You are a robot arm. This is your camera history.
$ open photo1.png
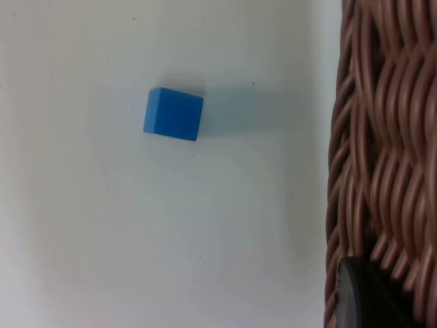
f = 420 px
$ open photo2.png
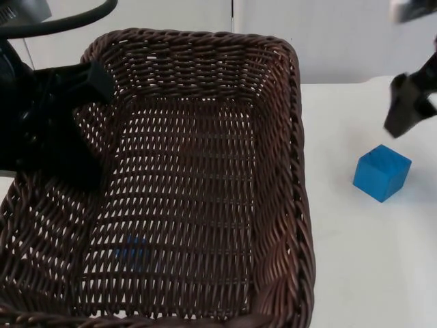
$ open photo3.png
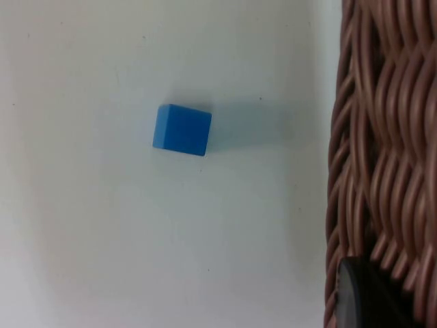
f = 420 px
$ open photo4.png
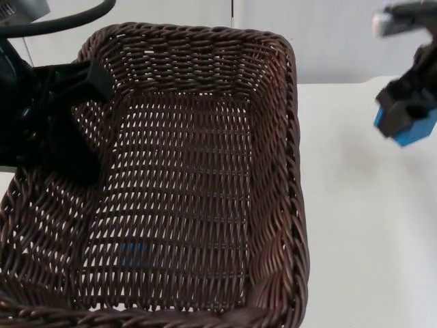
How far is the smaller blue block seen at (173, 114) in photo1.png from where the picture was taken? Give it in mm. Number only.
262

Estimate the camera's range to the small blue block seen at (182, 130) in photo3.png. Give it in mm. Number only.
267

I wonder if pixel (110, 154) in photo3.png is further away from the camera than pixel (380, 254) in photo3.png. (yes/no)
Yes.

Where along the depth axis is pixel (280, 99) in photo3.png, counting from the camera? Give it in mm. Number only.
325

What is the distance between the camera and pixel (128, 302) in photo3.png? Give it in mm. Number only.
288

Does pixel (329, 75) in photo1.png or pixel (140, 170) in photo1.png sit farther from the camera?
pixel (329, 75) in photo1.png

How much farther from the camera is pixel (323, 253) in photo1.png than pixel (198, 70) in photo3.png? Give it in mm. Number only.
50

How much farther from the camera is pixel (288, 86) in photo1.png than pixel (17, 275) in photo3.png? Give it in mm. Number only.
63

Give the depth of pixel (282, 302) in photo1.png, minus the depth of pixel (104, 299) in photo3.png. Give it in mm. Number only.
54

